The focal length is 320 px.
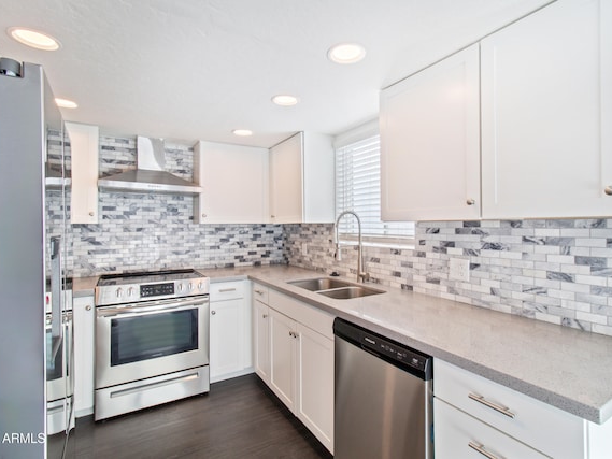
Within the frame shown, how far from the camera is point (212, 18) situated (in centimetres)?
127

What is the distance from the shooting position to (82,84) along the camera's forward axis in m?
1.86

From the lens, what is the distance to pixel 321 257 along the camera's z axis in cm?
310

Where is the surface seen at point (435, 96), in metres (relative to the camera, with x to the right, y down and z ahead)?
(0.63, -0.65, 1.53)

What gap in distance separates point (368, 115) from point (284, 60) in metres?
0.97

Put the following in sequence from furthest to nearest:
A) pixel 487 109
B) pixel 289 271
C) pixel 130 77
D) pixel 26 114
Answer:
pixel 289 271 > pixel 130 77 > pixel 487 109 > pixel 26 114

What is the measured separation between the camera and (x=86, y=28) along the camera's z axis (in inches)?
52.7

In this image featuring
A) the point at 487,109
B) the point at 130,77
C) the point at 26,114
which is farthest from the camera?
the point at 130,77

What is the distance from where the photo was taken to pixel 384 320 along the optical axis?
1.47m

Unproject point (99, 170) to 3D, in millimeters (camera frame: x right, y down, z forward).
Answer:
(-1860, -535, 2916)

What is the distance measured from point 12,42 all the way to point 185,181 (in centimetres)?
163

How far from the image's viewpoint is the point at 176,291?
101 inches

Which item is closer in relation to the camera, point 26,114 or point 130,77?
point 26,114

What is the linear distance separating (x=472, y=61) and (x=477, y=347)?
3.87 ft

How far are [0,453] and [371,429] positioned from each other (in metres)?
1.32

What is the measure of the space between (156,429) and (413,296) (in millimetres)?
1980

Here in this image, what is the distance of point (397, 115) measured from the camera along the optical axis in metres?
1.75

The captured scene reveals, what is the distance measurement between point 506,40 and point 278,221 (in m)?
2.34

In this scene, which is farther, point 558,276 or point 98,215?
point 98,215

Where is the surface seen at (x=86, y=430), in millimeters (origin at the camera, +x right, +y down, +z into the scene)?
(-1510, 1386, 2231)

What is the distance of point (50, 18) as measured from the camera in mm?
1278

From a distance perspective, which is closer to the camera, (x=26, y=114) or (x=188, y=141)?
(x=26, y=114)

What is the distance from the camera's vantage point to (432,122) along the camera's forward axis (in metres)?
1.55
